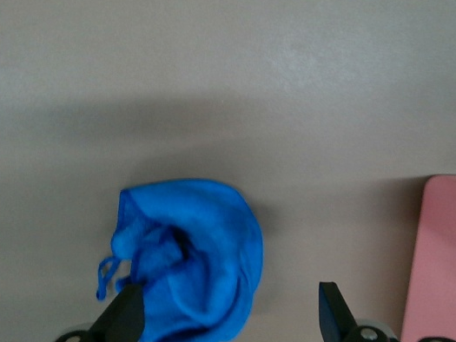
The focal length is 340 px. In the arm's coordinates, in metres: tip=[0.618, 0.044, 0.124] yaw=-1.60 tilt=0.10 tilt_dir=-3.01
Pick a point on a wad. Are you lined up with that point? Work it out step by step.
Wad: pixel (228, 312)
Spot straight below the gripper: (235, 216)
Offset right in the image ~ -0.007 m
Offset up in the image ~ -0.068 m
Image right, in the arm's axes = (cos(yaw), sin(yaw)) = (cos(-1.60), sin(-1.60)) = (-0.029, -1.000)
Image up, in the arm's axes = (-sin(yaw), cos(yaw)) = (1.000, -0.029)
Move = offset right * image right + offset up * image up = -0.007 * (-0.029, -1.000) + (-0.068) * (1.000, -0.029) = (-0.068, 0.009) m
Target = tip + move = (0.618, 0.044) + (-0.068, 0.009) = (0.550, 0.053) m
Distance to move = sqrt((-0.068)**2 + 0.009**2) = 0.069 m
Lined up (within 0.02 m)? 0.069 >= 0.02, so no
